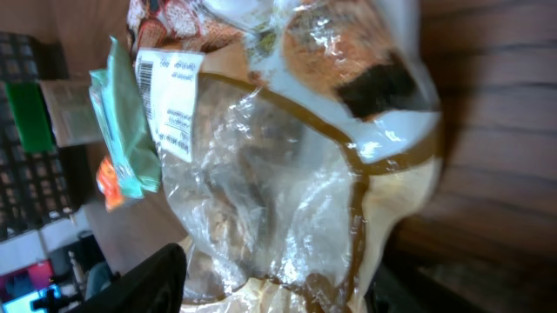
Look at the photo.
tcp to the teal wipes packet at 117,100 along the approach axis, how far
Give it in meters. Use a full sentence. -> Looking down the gripper's axis, the fingertips are behind the teal wipes packet at 117,100 by 0.14 m.
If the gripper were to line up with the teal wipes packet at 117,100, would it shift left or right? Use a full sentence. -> To bring the tool in line with the teal wipes packet at 117,100, nudge it left.
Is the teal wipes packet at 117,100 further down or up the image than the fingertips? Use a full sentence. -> In the image, the teal wipes packet at 117,100 appears further up.
